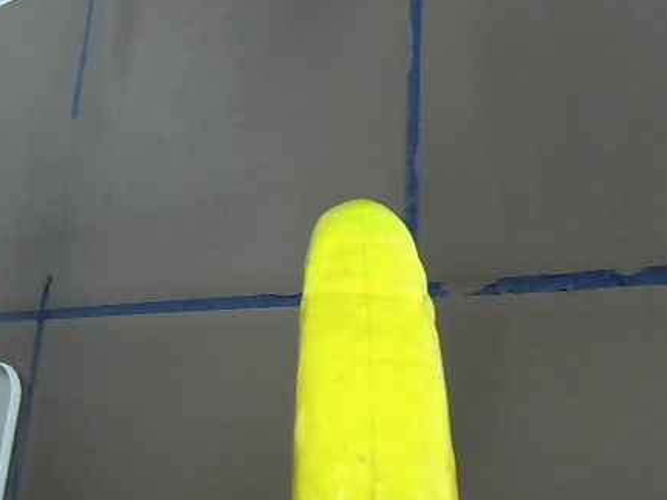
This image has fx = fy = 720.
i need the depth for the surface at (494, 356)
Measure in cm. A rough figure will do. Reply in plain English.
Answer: Looks like 42 centimetres.
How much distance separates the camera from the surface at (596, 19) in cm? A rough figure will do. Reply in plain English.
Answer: 44 centimetres or so.
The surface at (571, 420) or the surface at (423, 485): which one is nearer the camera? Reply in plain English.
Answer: The surface at (423, 485) is closest.
